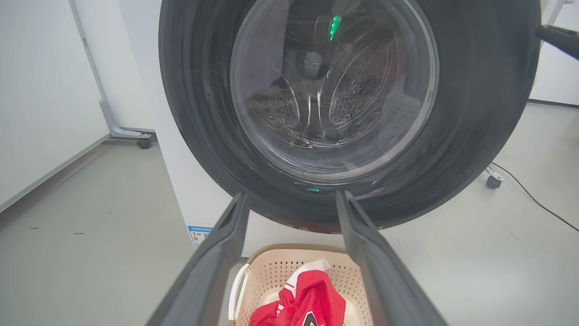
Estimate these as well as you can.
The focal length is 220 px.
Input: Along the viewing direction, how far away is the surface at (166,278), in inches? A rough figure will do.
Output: 19 in
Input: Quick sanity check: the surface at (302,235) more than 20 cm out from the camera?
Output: Yes
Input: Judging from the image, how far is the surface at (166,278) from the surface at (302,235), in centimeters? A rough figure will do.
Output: 31 cm
